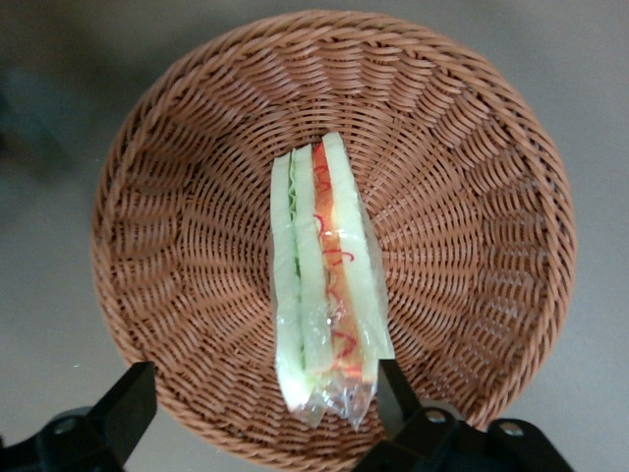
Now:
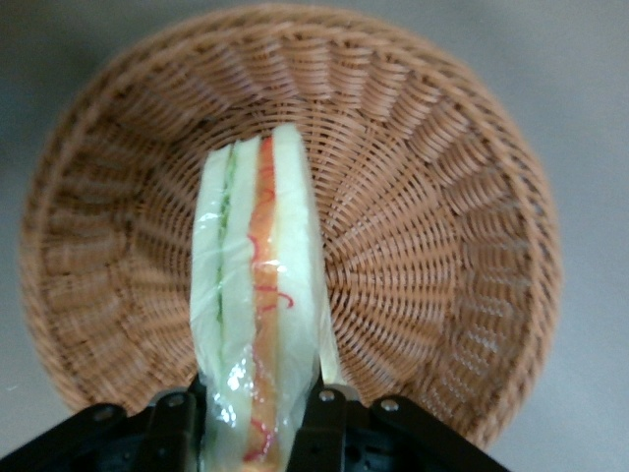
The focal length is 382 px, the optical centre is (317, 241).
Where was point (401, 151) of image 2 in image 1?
[426, 139]
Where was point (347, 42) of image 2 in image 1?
[379, 42]
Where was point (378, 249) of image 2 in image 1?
[407, 228]
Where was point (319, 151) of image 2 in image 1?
[352, 142]
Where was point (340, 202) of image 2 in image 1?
[372, 187]
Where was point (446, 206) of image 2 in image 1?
[468, 188]
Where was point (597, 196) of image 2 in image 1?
[608, 173]
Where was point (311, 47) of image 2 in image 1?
[345, 48]
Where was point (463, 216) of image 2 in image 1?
[484, 196]
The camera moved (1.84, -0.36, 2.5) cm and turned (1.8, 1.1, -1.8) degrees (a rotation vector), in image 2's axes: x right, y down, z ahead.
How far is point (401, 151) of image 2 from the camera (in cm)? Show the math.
Match in image 1: (426, 139)
Lens distortion: small
With the camera's turn undone = (426, 139) rotated by (-1.8, -1.1, 1.8) degrees = (420, 156)
Parallax in x = 420 − 401 = 19 px
Pixels from centre = 420 − 317 = 103 px
Depth = (focal length × move right − pixels from centre × move ahead) / parallax = (382 × 1.84 − 103 × 2.5) / 19 = (702.88 − 257.5) / 19 = 445.38 / 19 = 23.4 cm
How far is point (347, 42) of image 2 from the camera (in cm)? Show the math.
Match in image 1: (379, 42)
Lens distortion: small
With the camera's turn undone = (379, 42) rotated by (-1.8, -1.1, 1.8) degrees = (377, 59)
Parallax in x = 377 − 347 = 30 px
Pixels from centre = 377 − 317 = 60 px
Depth = (focal length × move right − pixels from centre × move ahead) / parallax = (382 × 1.84 − 60 × 2.5) / 30 = (702.88 − 150) / 30 = 552.88 / 30 = 18.4 cm
